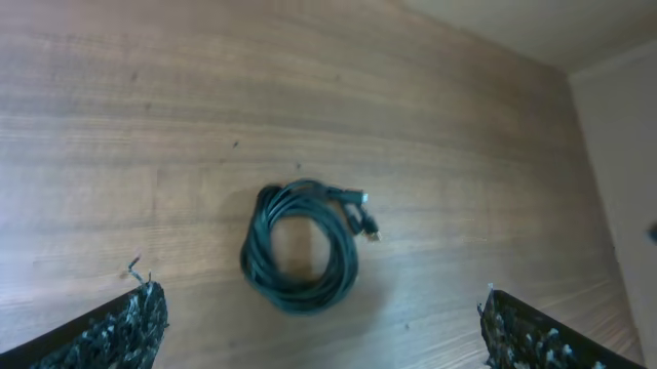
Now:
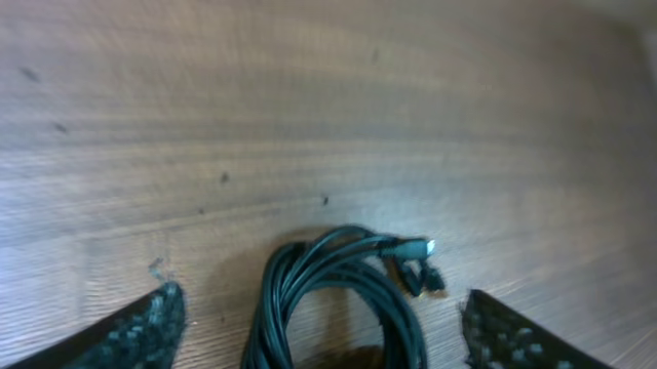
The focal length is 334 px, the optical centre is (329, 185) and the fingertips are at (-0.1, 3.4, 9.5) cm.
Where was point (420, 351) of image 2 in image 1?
[352, 254]
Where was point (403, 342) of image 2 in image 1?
[340, 247]
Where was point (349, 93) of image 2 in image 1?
[318, 101]
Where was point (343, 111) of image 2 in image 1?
[313, 111]
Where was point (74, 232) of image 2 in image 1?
[151, 164]
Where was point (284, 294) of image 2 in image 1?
[268, 213]
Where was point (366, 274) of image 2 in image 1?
[321, 208]
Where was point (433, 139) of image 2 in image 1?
[376, 136]
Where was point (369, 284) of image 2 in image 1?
[322, 214]
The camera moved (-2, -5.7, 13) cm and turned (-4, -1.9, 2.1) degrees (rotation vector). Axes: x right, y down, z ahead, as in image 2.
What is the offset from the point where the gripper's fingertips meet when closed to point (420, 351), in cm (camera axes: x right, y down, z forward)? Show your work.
In image 1: (352, 254)
Lens distortion: small
Corrected for the turn = (352, 254) rotated by (4, 1.9, -2.1) degrees = (365, 229)
Disparity in y = 229 - 351 = -122 px
Pixels from centre = 229 - 185 = 44 px
Depth = (focal length · move down - pixels from centre · move ahead) / disparity = (334 · (-5.7) - 44 · 13) / (-122) = (-1903.8 - 572) / (-122) = -2475.8 / (-122) = 20.3 cm
Right of the camera = (x - centre x) · depth / focal length = (420 - 329) · 20.3 / 334 = 5.5 cm
Down from the camera = (y - centre y) · depth / focal length = (351 - 185) · 20.3 / 334 = 10.1 cm
From the fingertips = (right, down, depth) - fingertips = (5.5, 10.1, 20.3) - (-0.1, 3.4, 9.5) = (5.6, 6.7, 10.8) cm
Between the fingers? no
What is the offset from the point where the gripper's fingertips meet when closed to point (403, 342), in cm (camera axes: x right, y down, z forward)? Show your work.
In image 1: (340, 247)
Lens distortion: small
Corrected for the turn = (340, 247) rotated by (4, 1.9, -2.1) degrees = (353, 223)
Disparity in y = 223 - 342 = -119 px
Pixels from centre = 223 - 185 = 38 px
Depth = (focal length · move down - pixels from centre · move ahead) / disparity = (334 · (-5.7) - 38 · 13) / (-119) = (-1903.8 - 494) / (-119) = -2397.8 / (-119) = 20.1 cm
Right of the camera ≈ 4.5 cm
Down from the camera ≈ 9.6 cm
From the fingertips = (right, down, depth) - fingertips = (4.5, 9.6, 20.1) - (-0.1, 3.4, 9.5) = (4.6, 6.2, 10.6) cm
Between the fingers? no
